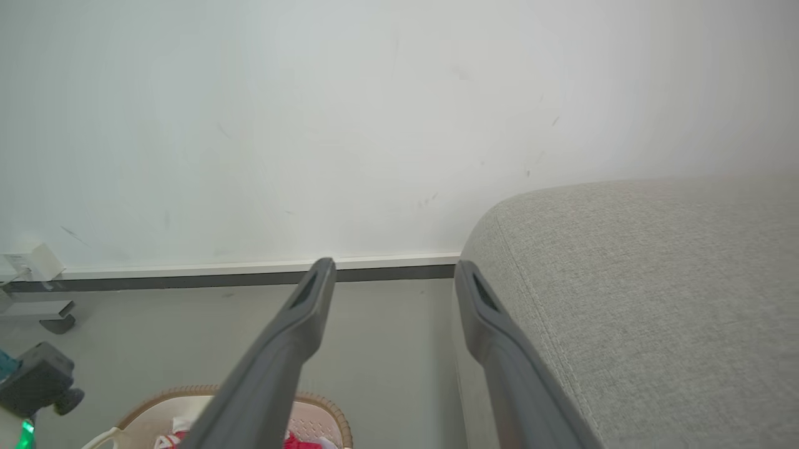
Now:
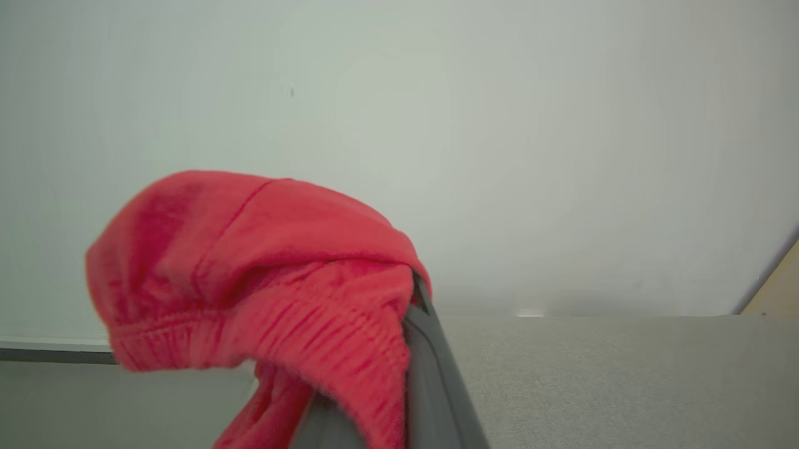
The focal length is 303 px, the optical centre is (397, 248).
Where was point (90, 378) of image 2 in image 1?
[259, 293]
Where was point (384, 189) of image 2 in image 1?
[528, 43]
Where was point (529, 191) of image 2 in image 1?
[709, 16]
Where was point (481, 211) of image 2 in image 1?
[647, 52]
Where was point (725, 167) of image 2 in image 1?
out of view
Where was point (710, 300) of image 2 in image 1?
out of view
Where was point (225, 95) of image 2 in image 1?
out of view
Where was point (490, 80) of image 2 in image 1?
out of view
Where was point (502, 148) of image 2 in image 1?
out of view
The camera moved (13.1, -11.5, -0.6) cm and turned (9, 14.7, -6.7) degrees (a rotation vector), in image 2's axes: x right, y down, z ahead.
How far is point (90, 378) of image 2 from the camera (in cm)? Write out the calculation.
In image 1: (259, 293)
Lens distortion: too large to triangulate
Depth by eye ≈ 62.0 cm
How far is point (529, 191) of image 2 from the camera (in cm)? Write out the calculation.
In image 1: (709, 16)
Lens distortion: too large to triangulate
Depth by eye ≈ 58.0 cm
